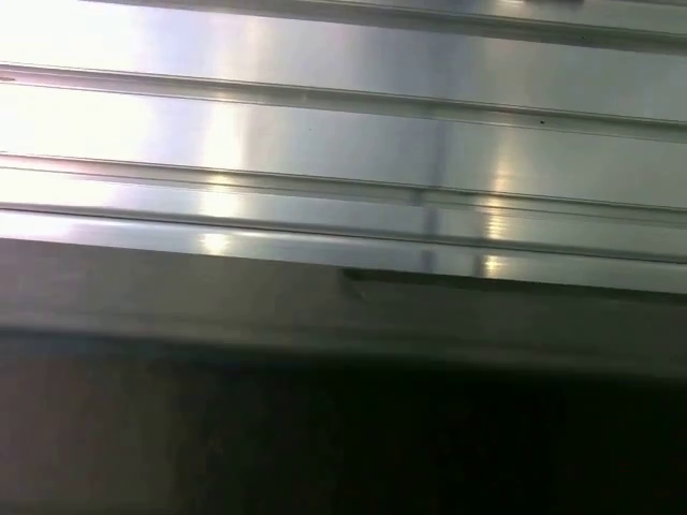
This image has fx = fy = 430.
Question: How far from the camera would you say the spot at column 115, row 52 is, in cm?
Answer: 19.1 cm

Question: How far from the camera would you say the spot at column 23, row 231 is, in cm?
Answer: 20.3 cm

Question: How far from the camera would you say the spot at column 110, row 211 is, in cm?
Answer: 20.4 cm

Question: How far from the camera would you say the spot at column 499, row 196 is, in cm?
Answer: 20.6 cm

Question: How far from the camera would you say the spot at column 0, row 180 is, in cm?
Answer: 20.2 cm

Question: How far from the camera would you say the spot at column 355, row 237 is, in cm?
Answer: 21.1 cm

